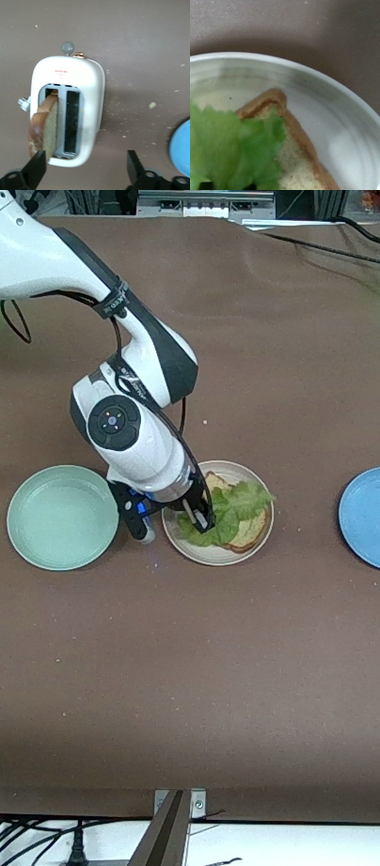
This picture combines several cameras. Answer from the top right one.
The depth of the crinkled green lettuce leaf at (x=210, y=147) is 15.4 cm.
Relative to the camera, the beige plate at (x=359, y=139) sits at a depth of 18.1 cm.
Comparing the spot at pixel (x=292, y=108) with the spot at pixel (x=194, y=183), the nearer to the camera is the spot at pixel (x=194, y=183).
